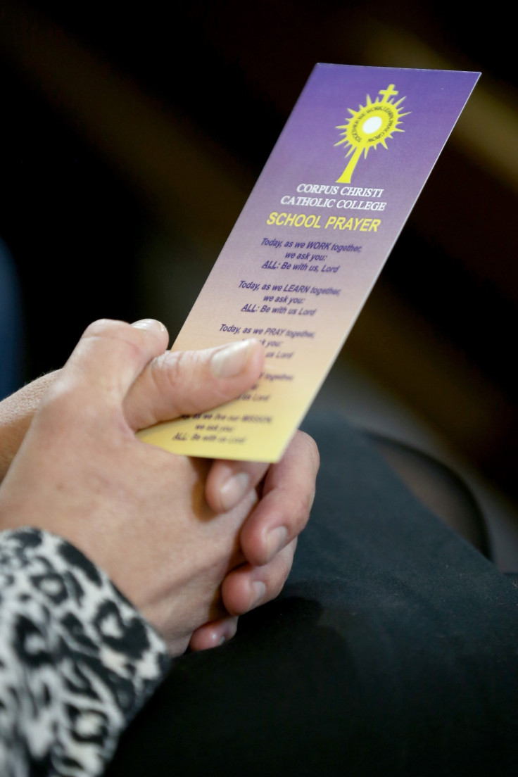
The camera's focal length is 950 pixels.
### How broad is the purple and yellow card, in inches?
2.2 in

### Could you estimate how far the purple and yellow card is from the camera, in inches?
14.0 in

### Check the length of the purple and yellow card. (Unit: inches)
6.5 in

